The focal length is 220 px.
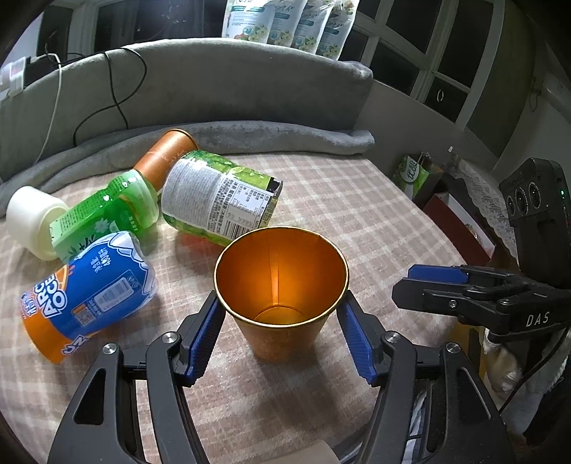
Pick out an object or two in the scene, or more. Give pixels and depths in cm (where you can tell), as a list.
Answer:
- orange paper cup (281,289): 16.0 cm
- green-labelled jar (221,196): 17.0 cm
- blue-orange can (90,289)
- plaid blanket (357,214): 30.9 cm
- grey cushion (215,89): 28.7 cm

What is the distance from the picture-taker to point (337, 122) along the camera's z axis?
43.9 cm

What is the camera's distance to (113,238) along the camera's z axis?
127 millimetres

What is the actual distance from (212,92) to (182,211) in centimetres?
24.4

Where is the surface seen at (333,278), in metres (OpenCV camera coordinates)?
(0.031, 0.024, 0.125)

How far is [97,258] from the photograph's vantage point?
113 mm

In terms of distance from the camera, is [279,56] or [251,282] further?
[279,56]

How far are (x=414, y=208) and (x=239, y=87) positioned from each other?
1.246ft

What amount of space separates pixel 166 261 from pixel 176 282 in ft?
0.090

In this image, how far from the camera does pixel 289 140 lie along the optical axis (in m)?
0.370

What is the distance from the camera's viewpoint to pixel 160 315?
159 mm

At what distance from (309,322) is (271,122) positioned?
0.357m

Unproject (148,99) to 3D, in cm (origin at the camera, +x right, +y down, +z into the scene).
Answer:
(-20.6, -21.5, 24.5)

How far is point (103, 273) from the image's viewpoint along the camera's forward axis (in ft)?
0.366

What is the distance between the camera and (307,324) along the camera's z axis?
3.52 inches

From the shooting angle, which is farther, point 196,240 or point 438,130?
point 438,130

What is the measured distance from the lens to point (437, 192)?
686mm

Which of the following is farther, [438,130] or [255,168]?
[438,130]
